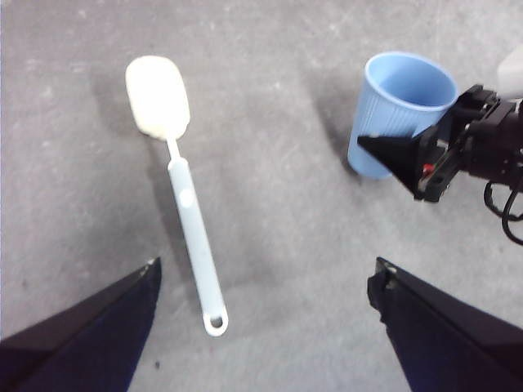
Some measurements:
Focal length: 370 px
how far should the hand go to the side and up or down to be in front of the cup
I need it in cm. Needs 11.7 centimeters right and 2.7 centimeters up to point at the cup.
I need to know whether the brush is less than 10 centimeters from the hand's fingertips. No.
